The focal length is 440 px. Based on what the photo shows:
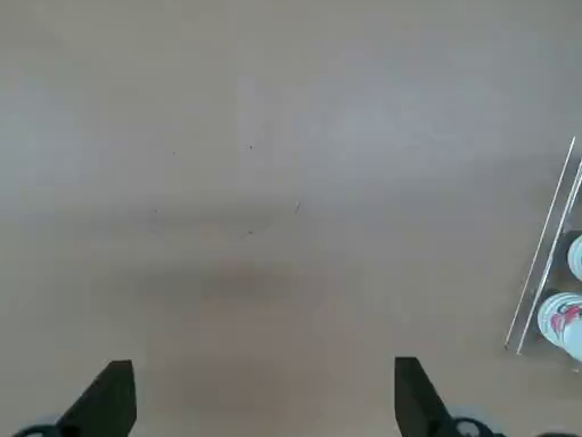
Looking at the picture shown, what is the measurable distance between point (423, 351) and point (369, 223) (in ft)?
0.620

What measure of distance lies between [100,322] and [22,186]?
21.5cm

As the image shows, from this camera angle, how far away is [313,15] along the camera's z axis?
55.0 cm

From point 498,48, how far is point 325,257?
0.343 meters

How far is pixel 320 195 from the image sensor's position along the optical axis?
1.895 feet

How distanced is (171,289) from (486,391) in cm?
44.8

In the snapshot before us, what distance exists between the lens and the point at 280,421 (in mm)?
618

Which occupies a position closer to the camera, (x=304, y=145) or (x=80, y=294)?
(x=304, y=145)

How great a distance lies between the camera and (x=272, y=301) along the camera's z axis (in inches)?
23.55

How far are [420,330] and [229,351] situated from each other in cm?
26.1

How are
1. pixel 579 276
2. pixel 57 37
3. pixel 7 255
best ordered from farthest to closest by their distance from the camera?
pixel 7 255 → pixel 57 37 → pixel 579 276

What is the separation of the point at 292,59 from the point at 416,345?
40.9 centimetres

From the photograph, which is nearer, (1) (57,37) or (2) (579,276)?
(2) (579,276)

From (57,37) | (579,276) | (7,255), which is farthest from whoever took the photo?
(7,255)

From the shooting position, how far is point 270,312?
60.0cm

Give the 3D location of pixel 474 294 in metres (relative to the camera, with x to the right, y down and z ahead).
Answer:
(0.242, 0.100, 0.581)

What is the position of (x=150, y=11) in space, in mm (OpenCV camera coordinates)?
(-181, -267, 561)

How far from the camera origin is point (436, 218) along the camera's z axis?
0.572 metres

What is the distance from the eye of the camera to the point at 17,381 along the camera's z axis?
0.634 metres

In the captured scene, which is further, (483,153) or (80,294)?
(80,294)

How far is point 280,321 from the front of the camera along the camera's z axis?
1.971 ft

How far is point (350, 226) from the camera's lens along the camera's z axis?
580 millimetres

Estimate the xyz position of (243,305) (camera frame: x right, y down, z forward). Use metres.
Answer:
(-0.065, 0.117, 0.601)
